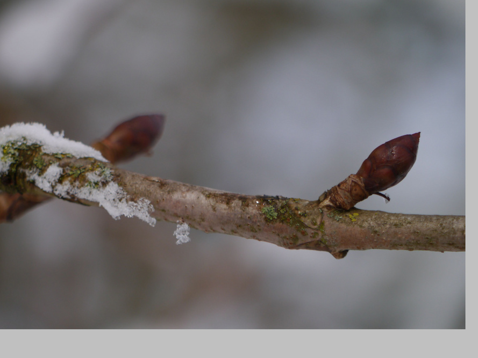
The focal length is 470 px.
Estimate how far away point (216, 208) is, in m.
0.098
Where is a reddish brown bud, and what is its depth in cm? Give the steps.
Pixel: (376, 174)
Edge pixels: (321, 206), (419, 136)
Apparent size = √((419 − 321)² + (206 − 136)²) = 120 px
True size ≈ 2.3 cm
Depth = focal length × true size ÷ apparent size = 470 × 2.3 ÷ 120 = 9.0 cm
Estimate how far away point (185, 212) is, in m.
0.100
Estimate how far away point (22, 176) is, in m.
0.112
